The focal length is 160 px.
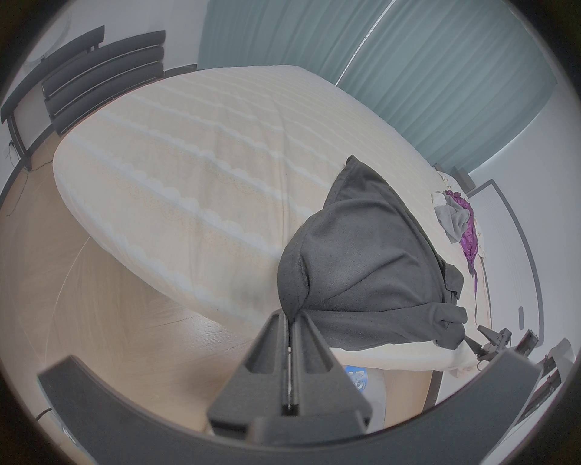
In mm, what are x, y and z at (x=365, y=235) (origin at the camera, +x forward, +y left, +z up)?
(226, -115, -4)

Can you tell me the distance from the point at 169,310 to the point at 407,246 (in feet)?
2.25

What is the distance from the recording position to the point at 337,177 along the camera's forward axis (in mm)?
272

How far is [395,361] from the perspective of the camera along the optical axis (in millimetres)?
180

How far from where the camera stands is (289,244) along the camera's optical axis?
0.585ft

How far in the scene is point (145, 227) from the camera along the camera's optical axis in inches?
5.10

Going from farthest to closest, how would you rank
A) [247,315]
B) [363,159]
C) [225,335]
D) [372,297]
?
[225,335]
[363,159]
[372,297]
[247,315]

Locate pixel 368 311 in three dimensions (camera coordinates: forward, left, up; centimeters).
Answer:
(17.9, -10.3, -10.3)

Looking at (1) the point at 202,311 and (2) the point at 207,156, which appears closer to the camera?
(1) the point at 202,311

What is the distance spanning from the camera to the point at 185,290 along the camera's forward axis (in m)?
0.13

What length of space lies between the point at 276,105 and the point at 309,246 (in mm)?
386

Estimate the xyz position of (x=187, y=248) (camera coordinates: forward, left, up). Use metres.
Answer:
(0.142, 0.104, -0.017)

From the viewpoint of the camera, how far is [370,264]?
0.20 meters

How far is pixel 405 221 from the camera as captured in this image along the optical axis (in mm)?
309

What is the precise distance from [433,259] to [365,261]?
25.0 centimetres

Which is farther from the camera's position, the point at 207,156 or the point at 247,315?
the point at 207,156

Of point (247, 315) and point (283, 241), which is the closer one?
point (247, 315)

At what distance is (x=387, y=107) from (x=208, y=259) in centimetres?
176.6

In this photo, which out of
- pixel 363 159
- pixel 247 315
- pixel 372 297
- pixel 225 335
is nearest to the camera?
pixel 247 315

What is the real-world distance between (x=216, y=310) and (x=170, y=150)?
219 mm

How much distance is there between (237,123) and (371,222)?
30.0 cm

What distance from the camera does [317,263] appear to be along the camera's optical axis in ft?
0.55

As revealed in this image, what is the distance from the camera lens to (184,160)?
175mm
